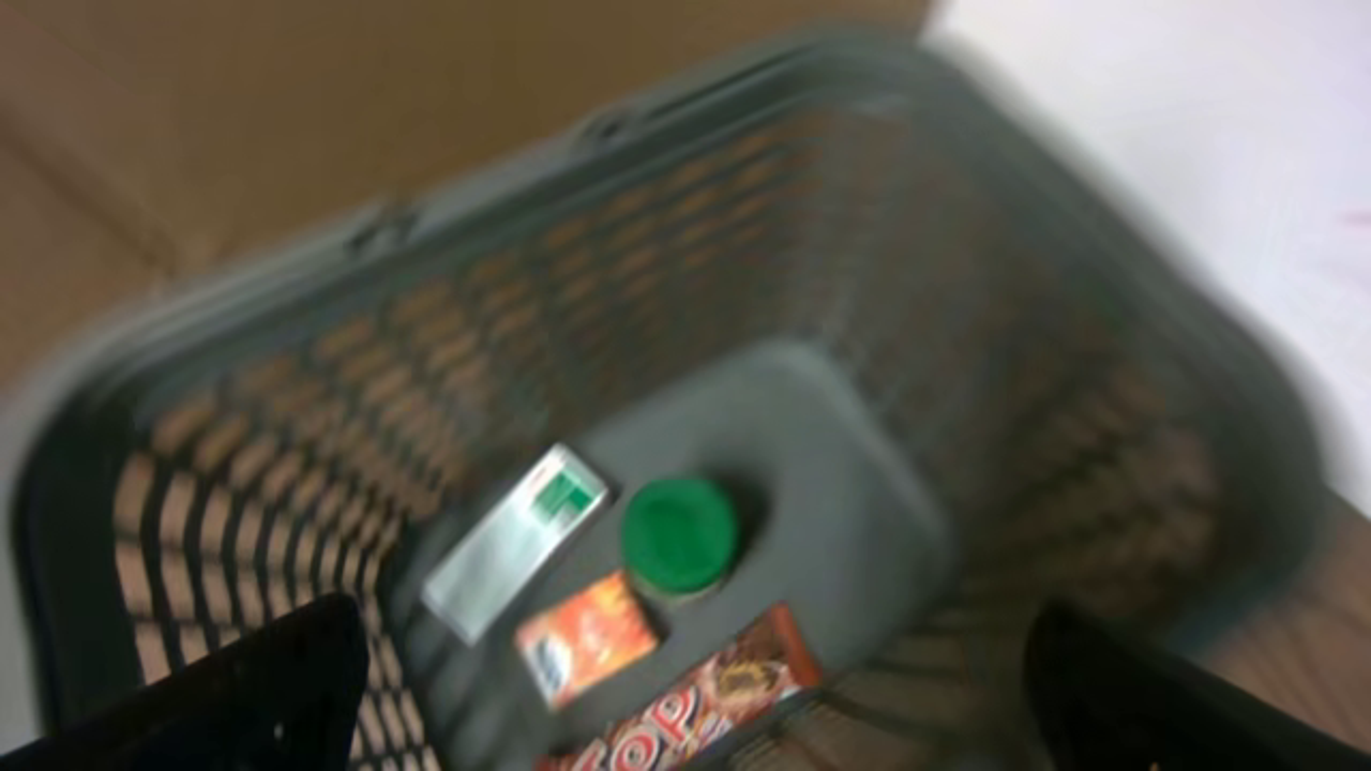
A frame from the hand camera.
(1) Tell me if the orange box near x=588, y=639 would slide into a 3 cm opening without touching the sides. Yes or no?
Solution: No.
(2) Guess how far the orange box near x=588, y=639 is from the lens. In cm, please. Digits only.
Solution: 43.7
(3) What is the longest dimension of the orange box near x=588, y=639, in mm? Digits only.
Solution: 79
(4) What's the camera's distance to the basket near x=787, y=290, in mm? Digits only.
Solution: 482
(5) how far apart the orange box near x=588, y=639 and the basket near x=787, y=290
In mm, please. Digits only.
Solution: 265
